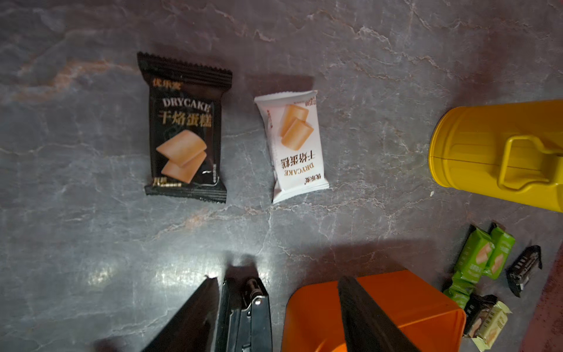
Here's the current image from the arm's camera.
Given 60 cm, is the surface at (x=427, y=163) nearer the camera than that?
yes
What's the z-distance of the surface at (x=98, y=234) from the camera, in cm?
13.4
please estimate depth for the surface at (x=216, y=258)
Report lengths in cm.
16.6
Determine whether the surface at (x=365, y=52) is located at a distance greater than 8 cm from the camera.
yes
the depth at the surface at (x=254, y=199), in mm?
169
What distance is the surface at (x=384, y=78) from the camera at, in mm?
193
